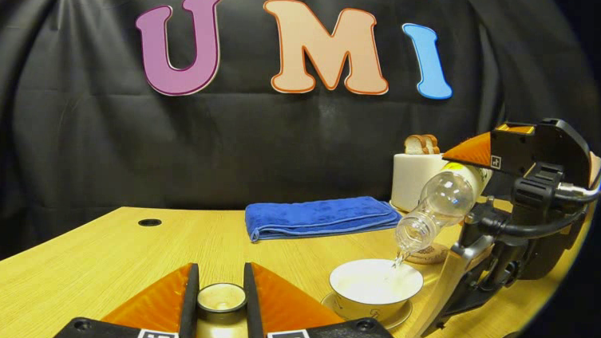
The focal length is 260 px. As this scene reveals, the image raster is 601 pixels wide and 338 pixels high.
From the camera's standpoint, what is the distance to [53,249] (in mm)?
240

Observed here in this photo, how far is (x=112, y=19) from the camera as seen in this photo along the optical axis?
46.7 centimetres

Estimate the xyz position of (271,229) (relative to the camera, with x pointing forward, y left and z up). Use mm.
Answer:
(467, 49, -130)

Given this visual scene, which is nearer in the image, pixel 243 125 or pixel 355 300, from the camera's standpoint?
pixel 355 300

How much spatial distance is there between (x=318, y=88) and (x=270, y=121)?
162mm

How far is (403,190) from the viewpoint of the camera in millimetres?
641

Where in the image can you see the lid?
(222, 298)

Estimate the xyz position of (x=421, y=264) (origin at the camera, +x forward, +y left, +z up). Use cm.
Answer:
(32.2, -18.7, -15.4)

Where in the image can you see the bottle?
[435, 211]

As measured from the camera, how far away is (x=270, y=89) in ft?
2.01

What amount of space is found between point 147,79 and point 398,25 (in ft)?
2.62

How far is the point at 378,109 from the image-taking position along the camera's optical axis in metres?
0.68

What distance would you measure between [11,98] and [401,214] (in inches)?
38.75

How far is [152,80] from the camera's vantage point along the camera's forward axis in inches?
21.57

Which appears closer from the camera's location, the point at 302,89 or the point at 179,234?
the point at 179,234

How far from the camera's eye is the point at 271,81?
60.8 centimetres

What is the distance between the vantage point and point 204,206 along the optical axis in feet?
2.08

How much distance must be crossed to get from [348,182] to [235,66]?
0.46 meters
